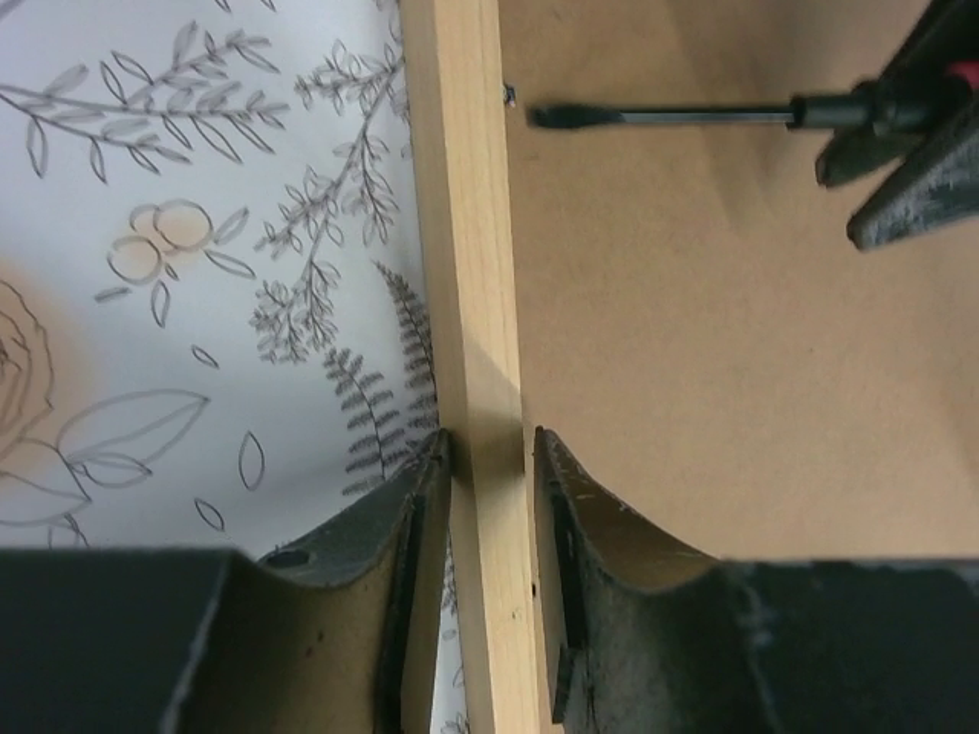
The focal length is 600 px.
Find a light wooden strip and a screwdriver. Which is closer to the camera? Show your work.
Light wooden strip: pixel (450, 34), depth ≈ 12.0 cm
Screwdriver: pixel (892, 106), depth ≈ 14.4 cm
Compare the depths: 12.0 < 14.4
Answer: light wooden strip
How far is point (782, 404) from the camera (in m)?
0.226
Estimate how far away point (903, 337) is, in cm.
27.4
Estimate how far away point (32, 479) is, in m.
0.106
